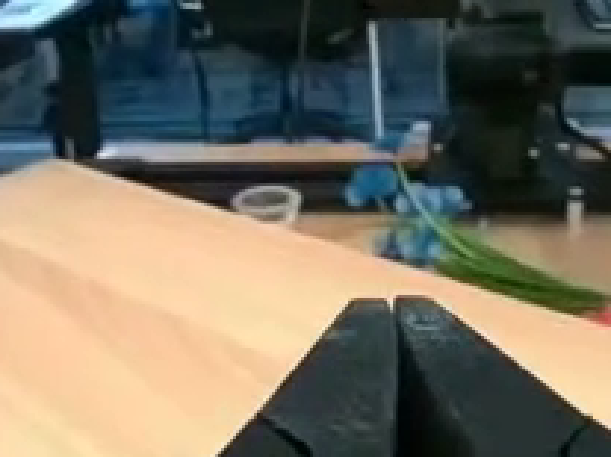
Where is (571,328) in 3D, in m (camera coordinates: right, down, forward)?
(0.084, 0.031, 0.307)

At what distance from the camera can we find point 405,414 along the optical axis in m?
0.09

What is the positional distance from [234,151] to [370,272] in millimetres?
590

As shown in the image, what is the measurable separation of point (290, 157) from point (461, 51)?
0.710 ft

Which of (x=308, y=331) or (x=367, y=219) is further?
(x=367, y=219)

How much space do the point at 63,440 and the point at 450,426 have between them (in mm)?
213

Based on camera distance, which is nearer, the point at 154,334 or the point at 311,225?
the point at 154,334

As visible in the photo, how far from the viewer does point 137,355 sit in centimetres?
30.8

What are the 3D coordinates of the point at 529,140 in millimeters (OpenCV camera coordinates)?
(177, -71, 760)

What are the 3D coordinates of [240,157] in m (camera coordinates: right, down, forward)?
(-0.062, -0.068, 0.900)

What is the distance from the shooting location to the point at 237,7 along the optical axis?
3.650 feet

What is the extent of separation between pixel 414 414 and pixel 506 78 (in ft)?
2.22

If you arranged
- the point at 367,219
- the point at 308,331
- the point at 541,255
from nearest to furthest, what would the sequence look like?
the point at 308,331 → the point at 541,255 → the point at 367,219

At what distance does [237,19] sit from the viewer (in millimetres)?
1120

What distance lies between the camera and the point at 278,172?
87.0 cm

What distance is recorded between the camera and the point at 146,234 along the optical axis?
39.9cm

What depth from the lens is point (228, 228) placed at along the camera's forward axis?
396 millimetres

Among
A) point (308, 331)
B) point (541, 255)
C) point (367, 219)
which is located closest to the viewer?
point (308, 331)

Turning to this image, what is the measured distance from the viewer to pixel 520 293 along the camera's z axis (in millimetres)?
647

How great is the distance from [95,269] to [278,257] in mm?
71

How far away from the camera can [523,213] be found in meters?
0.78

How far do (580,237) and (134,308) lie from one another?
1.559 feet

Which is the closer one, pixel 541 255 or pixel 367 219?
pixel 541 255
